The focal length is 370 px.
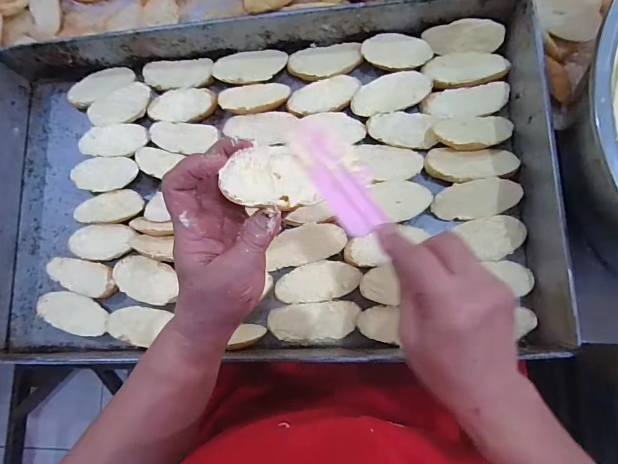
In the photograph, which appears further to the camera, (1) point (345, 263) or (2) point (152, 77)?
(2) point (152, 77)

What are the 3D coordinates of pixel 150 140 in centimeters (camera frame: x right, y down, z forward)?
(-19.2, -10.9, 44.9)

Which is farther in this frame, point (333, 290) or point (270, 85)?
point (270, 85)

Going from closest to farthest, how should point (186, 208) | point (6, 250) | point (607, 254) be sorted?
point (186, 208) < point (607, 254) < point (6, 250)

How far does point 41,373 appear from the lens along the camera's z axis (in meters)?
0.958

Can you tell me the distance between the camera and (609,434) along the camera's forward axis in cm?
43.3

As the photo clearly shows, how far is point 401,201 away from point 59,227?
1.358 ft

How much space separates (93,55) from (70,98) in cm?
6.1

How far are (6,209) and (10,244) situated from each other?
0.043 meters

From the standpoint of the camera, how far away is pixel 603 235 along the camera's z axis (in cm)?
39.0

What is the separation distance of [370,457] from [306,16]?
16.50 inches

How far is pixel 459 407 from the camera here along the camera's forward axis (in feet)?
0.756

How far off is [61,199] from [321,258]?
0.338m

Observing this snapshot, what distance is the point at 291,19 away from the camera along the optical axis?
41.9cm

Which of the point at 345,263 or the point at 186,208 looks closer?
the point at 186,208

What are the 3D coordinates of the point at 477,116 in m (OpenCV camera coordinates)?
(0.183, -0.124, 0.420)

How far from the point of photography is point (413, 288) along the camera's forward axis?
0.244 meters

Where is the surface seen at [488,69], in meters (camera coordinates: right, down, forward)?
(0.199, -0.178, 0.429)

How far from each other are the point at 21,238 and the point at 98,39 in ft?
0.849

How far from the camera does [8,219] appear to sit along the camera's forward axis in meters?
0.447

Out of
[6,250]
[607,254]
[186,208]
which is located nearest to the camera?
[186,208]

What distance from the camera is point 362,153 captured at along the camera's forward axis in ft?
1.392

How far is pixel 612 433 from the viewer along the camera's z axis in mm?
429
